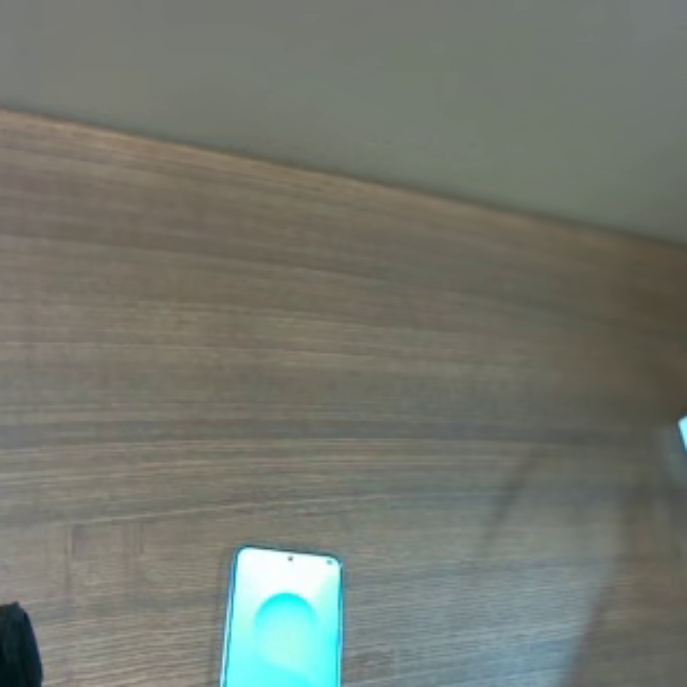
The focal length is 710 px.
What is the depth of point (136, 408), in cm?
43.3
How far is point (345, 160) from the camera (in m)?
0.578
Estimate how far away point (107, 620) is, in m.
0.380
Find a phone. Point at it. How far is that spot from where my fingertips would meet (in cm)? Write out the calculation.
Where the fingertips would meet: pixel (384, 644), depth ≈ 9.5 cm
Phone: pixel (282, 664), depth ≈ 40.8 cm
Ahead = object depth - fingertip depth = 40.8 - 9.5 = 31.3 cm
Right of the fingertips ≈ -6.2 cm
Down from the fingertips ≈ 12.2 cm
Total distance = √(ahead² + right² + down²) = √(31.3² + (-6.2)² + 12.2²) = 34.2 cm
